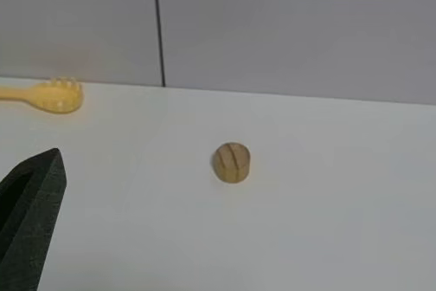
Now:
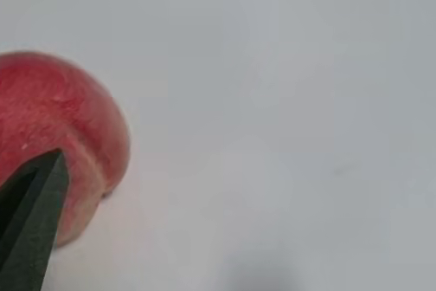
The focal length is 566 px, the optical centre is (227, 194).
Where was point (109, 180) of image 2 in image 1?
out of view
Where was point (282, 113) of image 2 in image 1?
out of view
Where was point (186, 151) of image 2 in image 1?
out of view
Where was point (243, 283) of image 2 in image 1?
out of view
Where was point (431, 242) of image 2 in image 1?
out of view
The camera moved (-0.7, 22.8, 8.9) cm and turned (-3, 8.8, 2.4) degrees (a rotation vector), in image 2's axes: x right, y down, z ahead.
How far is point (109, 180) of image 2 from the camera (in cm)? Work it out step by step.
Same point in image 1: out of view, so can't triangulate
Depth ≈ 21.2 cm
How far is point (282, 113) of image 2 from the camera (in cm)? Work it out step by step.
Same point in image 1: out of view, so can't triangulate
Depth ≈ 29.6 cm
